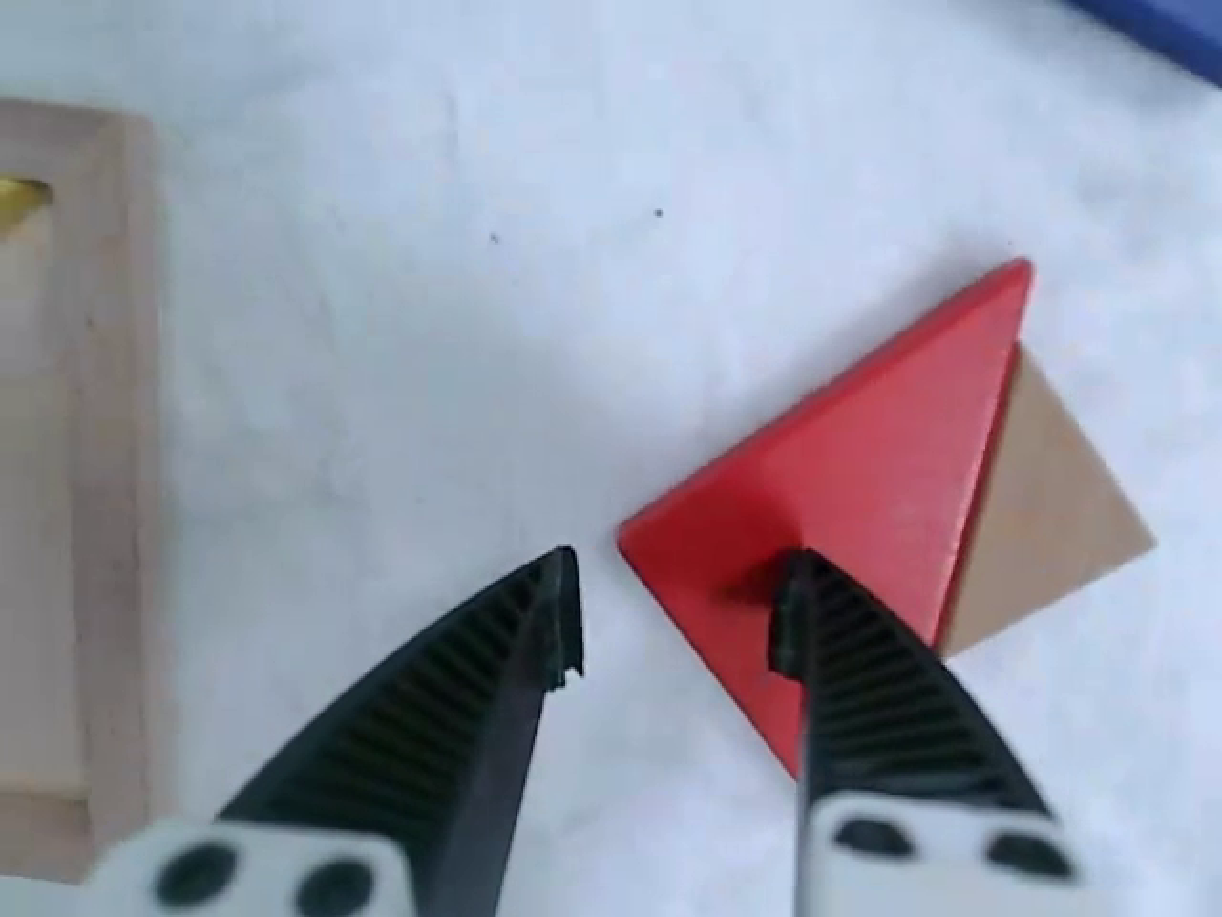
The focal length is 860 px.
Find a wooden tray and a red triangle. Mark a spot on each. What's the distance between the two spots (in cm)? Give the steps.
Wooden tray: pixel (79, 348), depth ≈ 13.7 cm
Red triangle: pixel (863, 476), depth ≈ 13.5 cm
Offset across the image ≈ 12.5 cm
Depth offset = 13.7 - 13.5 = 0.2 cm
Distance = √(offset across the image² + depth offset²) = √(12.5² + 0.2²) = 12.5 cm
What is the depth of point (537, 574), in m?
0.124
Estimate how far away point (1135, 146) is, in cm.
12.4
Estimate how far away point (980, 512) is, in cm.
13.7
